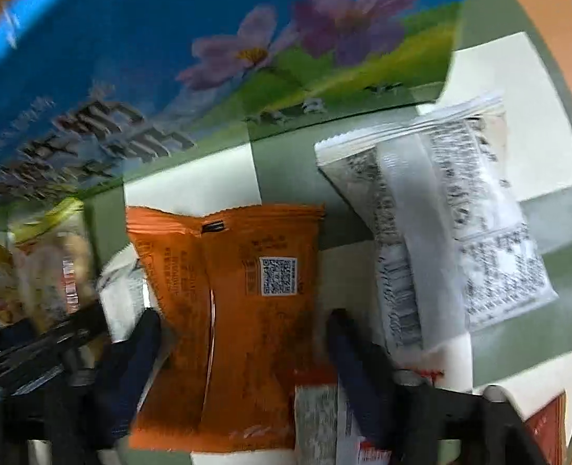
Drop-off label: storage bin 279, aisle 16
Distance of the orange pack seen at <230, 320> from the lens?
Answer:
4.4 inches.
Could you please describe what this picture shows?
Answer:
Several sealed snack-style packets, including an orange one and a silvery one, lie on a green and white checked surface beside a blue item printed with flowers, with dark gripper parts in the foreground.
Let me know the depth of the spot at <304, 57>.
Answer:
3.3 inches.
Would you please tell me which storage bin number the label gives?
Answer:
The label gives storage bin 279.
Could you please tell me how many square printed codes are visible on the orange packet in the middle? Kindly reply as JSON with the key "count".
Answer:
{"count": 1}
